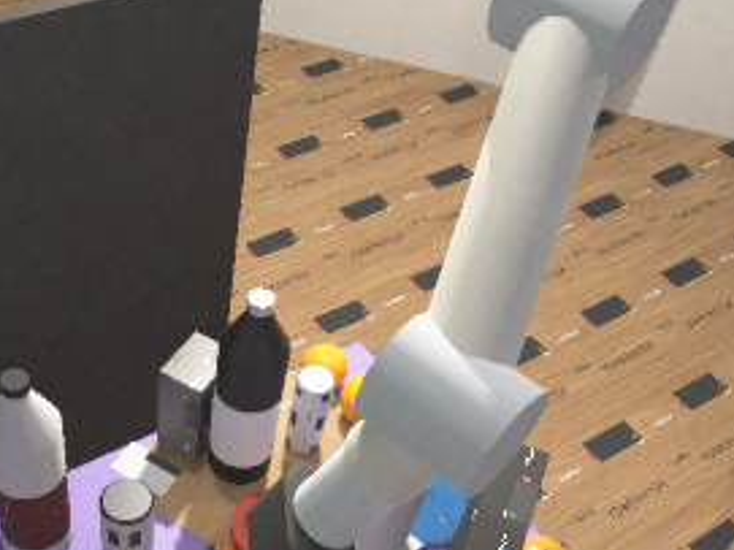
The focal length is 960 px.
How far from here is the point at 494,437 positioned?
545mm

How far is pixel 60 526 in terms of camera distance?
110.4cm

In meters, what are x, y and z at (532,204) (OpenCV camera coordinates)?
(0.097, -0.040, 0.606)

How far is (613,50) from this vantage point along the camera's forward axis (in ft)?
2.087

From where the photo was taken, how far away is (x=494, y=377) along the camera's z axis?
567 millimetres

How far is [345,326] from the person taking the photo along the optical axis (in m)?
2.702

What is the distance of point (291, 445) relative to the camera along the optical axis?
133.1 centimetres

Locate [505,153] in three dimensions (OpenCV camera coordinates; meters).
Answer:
(0.082, -0.072, 0.621)

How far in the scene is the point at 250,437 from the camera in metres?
1.211

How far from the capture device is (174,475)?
1269 mm

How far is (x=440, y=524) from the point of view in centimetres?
127.7

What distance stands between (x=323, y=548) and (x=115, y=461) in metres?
0.696

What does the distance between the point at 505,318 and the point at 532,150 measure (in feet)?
0.343

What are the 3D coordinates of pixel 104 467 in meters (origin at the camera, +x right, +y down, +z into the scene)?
(-0.355, 0.259, 1.259)
